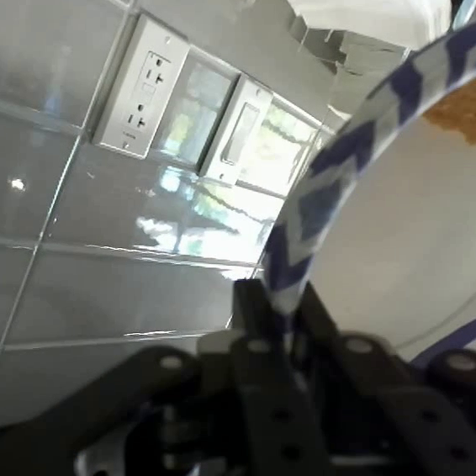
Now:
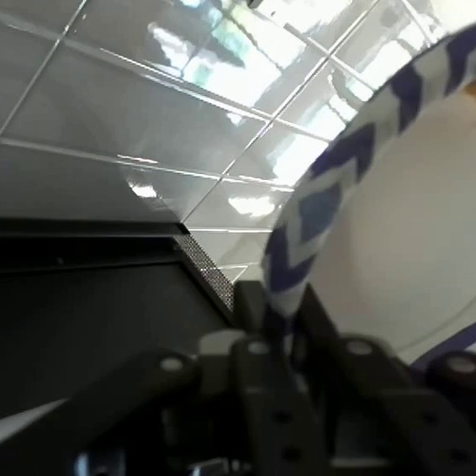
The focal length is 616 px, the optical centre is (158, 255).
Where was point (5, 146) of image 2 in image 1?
[10, 352]
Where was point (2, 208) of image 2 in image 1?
[21, 412]
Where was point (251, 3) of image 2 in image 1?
[199, 173]
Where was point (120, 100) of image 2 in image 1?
[108, 284]
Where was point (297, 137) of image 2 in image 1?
hidden
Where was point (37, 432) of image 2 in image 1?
on the gripper
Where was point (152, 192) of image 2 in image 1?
hidden
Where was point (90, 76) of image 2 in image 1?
[74, 269]
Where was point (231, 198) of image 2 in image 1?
hidden
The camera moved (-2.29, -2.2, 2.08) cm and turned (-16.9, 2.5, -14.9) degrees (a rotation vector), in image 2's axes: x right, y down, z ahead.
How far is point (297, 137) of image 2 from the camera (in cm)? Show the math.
In image 1: hidden, so can't triangulate
Depth by eye ~ 90.7 cm
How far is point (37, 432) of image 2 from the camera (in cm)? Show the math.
In image 1: it moves with the camera, so can't triangulate
Depth by eye ~ 9.9 cm
